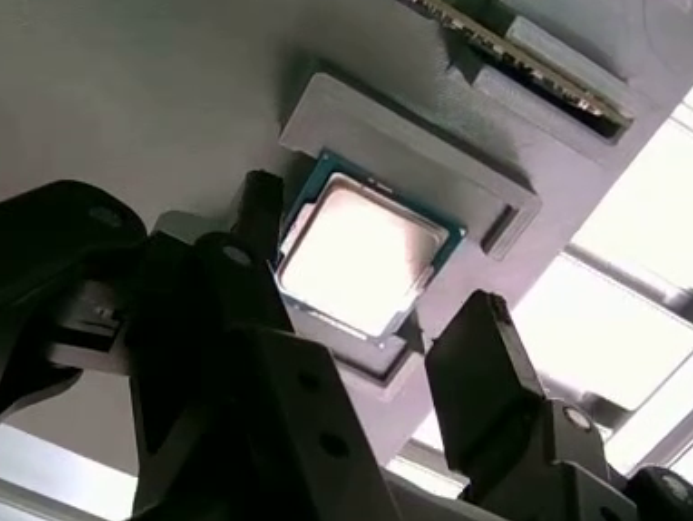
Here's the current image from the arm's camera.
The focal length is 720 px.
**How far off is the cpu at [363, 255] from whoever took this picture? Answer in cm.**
16.5

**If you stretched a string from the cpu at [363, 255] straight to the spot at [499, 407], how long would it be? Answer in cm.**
5.3

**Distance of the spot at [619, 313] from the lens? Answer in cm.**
19.6

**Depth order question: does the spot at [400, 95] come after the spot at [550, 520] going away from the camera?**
Yep

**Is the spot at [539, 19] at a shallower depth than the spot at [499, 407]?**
Nope

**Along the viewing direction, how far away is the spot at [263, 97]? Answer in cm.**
16.2

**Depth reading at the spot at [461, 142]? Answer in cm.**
16.6

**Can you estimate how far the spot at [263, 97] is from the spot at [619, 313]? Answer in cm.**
11.0

